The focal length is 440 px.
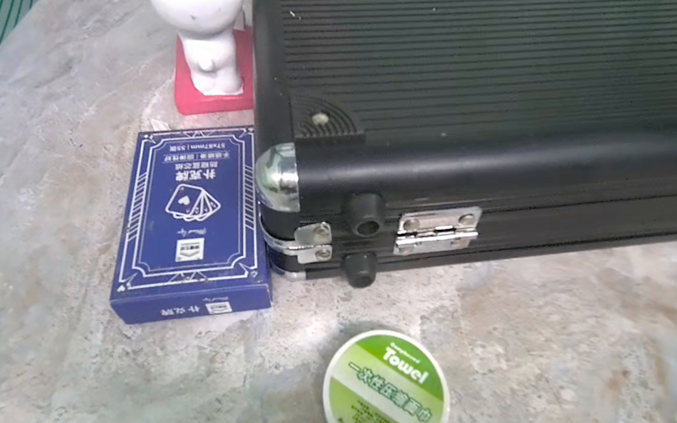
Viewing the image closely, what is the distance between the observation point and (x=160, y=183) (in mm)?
199

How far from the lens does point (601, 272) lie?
0.650 feet

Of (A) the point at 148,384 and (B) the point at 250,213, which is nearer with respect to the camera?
(A) the point at 148,384

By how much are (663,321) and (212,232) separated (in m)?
0.20

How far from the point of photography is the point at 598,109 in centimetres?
17.1

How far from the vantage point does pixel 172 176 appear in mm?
202

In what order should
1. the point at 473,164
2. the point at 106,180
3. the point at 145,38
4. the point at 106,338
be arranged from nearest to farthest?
the point at 473,164
the point at 106,338
the point at 106,180
the point at 145,38

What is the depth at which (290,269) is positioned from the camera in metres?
0.18

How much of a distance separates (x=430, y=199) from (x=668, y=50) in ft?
0.43

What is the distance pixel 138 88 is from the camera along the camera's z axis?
0.28 metres

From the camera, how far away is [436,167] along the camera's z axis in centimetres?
15.3

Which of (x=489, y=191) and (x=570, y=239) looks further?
(x=570, y=239)

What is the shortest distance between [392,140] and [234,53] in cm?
11.8

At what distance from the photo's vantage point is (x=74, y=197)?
0.22 m

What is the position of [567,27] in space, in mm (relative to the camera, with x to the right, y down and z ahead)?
(103, -76, 204)

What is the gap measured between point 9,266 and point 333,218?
0.15 meters

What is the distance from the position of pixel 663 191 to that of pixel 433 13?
119 mm

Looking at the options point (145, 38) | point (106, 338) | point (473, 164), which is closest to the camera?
point (473, 164)

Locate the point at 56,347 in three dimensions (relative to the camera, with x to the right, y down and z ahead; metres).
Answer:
(-0.114, 0.053, 0.175)

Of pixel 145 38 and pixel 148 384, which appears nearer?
pixel 148 384

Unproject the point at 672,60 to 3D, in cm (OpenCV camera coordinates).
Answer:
(14.1, -5.8, 19.0)

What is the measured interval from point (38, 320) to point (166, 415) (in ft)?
0.24

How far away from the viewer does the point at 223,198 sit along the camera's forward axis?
19.4 cm
